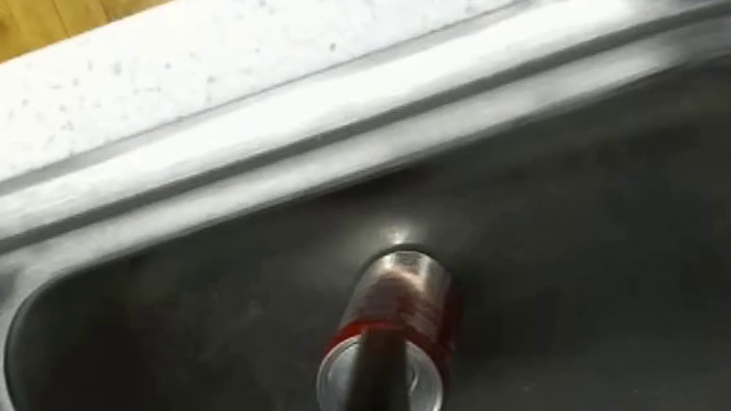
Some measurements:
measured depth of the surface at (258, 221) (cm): 50.0
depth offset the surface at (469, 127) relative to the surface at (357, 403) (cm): 21.2
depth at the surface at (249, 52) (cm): 34.8
